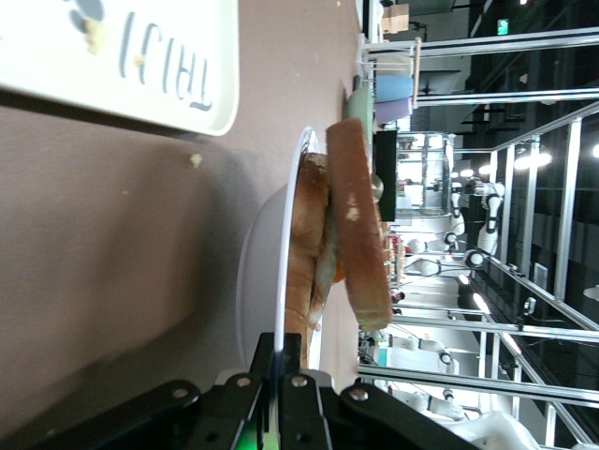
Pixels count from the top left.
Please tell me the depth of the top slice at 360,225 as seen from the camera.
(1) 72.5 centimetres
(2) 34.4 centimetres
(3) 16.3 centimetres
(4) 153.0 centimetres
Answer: 3
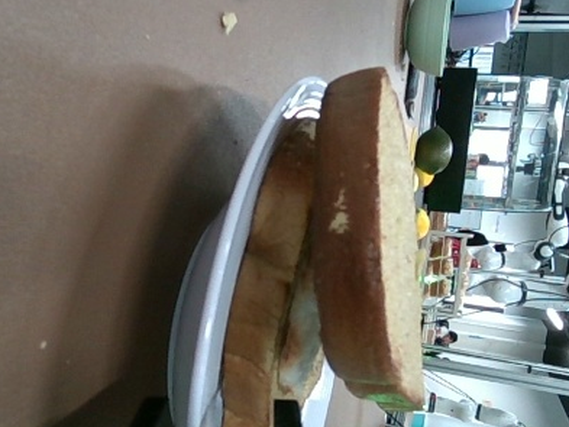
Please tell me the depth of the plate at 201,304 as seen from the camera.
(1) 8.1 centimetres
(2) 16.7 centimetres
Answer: 2
